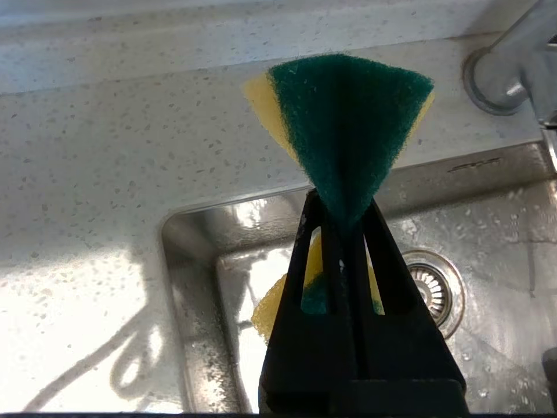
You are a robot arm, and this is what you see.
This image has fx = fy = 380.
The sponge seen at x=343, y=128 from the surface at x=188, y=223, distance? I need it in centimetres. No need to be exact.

That's roughly 19cm.

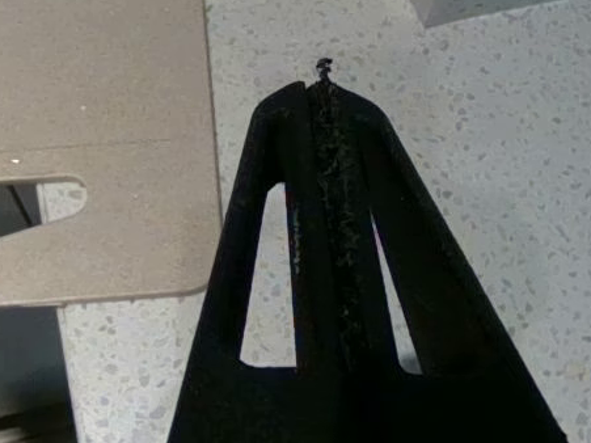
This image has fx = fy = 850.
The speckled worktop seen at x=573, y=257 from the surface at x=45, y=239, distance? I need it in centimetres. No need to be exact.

That's roughly 20cm.

